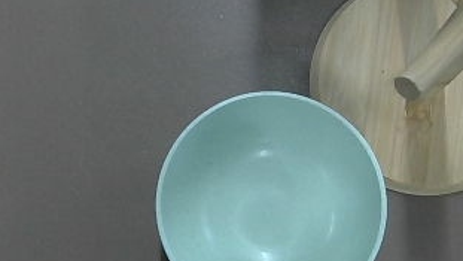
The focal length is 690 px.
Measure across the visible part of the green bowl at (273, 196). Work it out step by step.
Real span ≈ 13.4 cm
Edges: (157, 207), (386, 207)
Span in the image = 386 − 157 = 229 px
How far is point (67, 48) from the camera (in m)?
0.487
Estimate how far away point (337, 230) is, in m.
0.432
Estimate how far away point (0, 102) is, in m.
0.481
